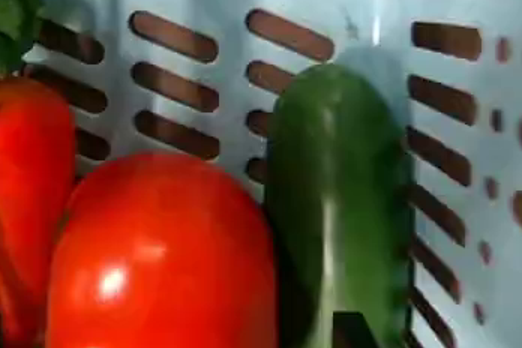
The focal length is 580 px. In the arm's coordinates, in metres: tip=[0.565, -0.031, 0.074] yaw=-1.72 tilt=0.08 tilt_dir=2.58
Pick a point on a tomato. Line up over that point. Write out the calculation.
Tomato: at (159, 338)
Going straight down, the gripper lands at: (171, 318)
Offset right in the picture ≈ -0.002 m
Offset up in the picture ≈ 0.001 m
Picture right, in the arm's axes = (cos(yaw), sin(yaw)) = (cos(-1.72), sin(-1.72)) = (-0.149, -0.989)
Picture up, in the arm's axes = (-sin(yaw), cos(yaw)) = (0.989, -0.149)
Move = offset right × picture right + offset up × picture up = -0.002 × (-0.149, -0.989) + 0.001 × (0.989, -0.149) = (0.001, 0.002) m
Goal = tip + move = (0.565, -0.031) + (0.001, 0.002) = (0.566, -0.029) m
Length of the move = √(0.001² + 0.002²) = 0.002 m
Lined up already (within 0.02 m)? 0.002 < 0.02, so yes
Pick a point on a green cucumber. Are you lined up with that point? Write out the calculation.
Green cucumber: at (339, 165)
Going straight down, the gripper lands at: (171, 318)
Offset right in the picture ≈ 0.050 m
Offset up in the picture ≈ 0.034 m
Picture right, in the arm's axes = (cos(yaw), sin(yaw)) = (cos(-1.72), sin(-1.72)) = (-0.149, -0.989)
Picture up, in the arm's axes = (-sin(yaw), cos(yaw)) = (0.989, -0.149)
Move = offset right × picture right + offset up × picture up = 0.050 × (-0.149, -0.989) + 0.034 × (0.989, -0.149) = (0.026, -0.055) m
Goal = tip + move = (0.565, -0.031) + (0.026, -0.055) = (0.591, -0.086) m
Length of the move = √(0.026² + (-0.055)²) = 0.061 m
Lined up (within 0.02 m)? 0.061 ≥ 0.02, so no
